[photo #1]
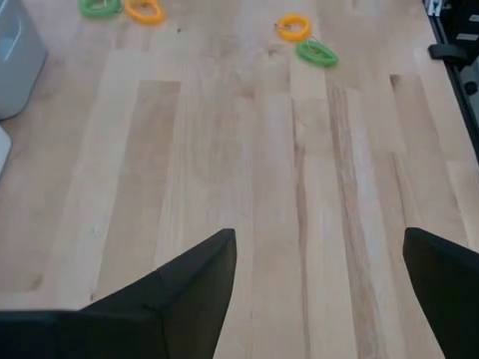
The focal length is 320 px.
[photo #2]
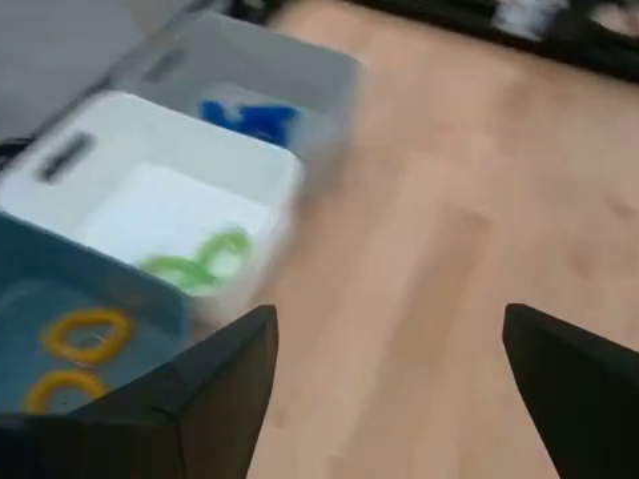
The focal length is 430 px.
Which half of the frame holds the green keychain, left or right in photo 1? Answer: right
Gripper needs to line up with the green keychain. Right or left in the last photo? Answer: left
